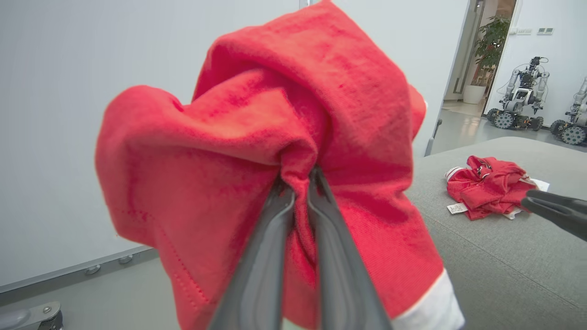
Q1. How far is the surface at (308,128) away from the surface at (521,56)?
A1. about 182.4in

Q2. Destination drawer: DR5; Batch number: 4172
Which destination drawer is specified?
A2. Drawer DR5

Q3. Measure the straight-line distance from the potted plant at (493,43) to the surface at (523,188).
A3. about 189.1in

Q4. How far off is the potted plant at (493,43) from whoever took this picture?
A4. about 144.4in

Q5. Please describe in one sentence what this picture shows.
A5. A gripper holds up a piece of red fabric with a white edge in an indoor space, while another red cloth lies on a grey surface and wheeled machines and a potted plant appear in the background.

